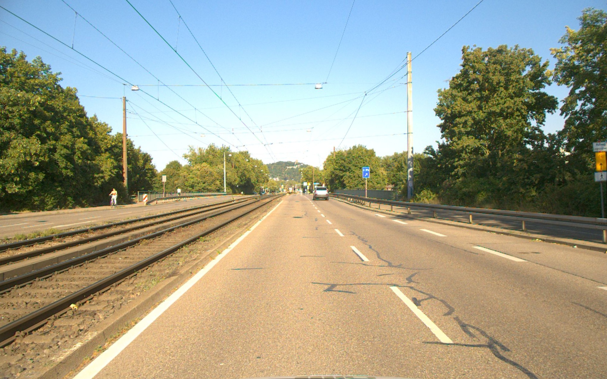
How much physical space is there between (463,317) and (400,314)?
759 millimetres

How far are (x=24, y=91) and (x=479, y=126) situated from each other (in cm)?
3462

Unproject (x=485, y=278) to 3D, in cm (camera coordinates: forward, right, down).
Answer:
(895, 310, 154)

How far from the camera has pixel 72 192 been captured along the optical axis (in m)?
46.0

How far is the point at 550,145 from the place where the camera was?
25.1m

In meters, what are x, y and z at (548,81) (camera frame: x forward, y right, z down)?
(31.66, 14.85, -6.25)

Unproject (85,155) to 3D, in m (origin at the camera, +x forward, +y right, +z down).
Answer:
(45.47, -19.87, -2.61)

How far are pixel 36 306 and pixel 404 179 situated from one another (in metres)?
40.7

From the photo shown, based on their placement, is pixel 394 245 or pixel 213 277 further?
pixel 394 245

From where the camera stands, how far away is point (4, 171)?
35559mm

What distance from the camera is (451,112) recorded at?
34033mm

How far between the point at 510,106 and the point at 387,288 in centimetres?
2664

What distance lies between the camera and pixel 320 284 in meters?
8.28

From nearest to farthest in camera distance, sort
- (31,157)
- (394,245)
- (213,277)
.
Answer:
(213,277) → (394,245) → (31,157)

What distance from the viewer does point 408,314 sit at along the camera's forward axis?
6.30m

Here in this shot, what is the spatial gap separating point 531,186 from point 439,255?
14.6 m

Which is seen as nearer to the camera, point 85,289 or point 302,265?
point 85,289

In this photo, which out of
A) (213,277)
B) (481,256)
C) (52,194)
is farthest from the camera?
(52,194)

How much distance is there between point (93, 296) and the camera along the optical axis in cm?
717

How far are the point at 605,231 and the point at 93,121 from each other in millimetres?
54001

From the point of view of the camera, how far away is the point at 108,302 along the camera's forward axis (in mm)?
6884

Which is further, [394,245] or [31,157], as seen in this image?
[31,157]

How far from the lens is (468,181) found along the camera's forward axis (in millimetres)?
31601
